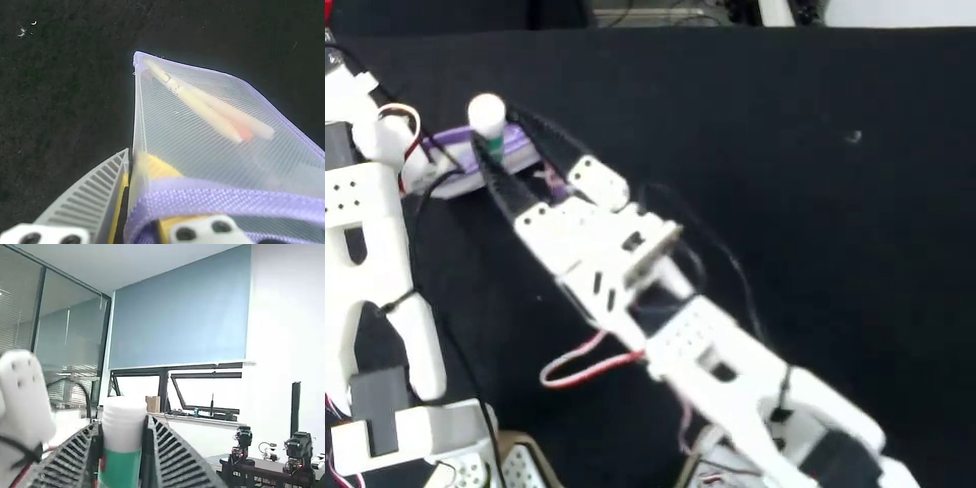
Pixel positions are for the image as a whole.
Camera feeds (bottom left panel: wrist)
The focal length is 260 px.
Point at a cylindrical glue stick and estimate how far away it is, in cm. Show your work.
Pixel: (119, 475)
Opposite edges: (101, 457), (140, 461)
Span in pixels = √((140 − 101)² + (461 − 457)²) = 39 px
Actual span ≈ 1.9 cm
Distance from the camera = focal length × actual span ÷ span in pixels = 260 × 1.9 ÷ 39 = 12.7 cm
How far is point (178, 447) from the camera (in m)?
0.106
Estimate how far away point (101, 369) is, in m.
3.535
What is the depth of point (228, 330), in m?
2.296
